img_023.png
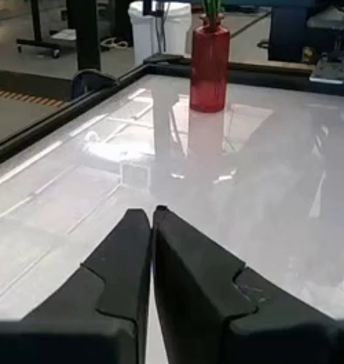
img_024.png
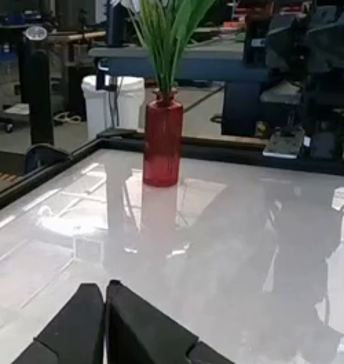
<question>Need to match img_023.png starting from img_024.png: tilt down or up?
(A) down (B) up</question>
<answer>(A)</answer>
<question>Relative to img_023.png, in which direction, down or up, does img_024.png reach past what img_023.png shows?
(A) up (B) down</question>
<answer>(A)</answer>
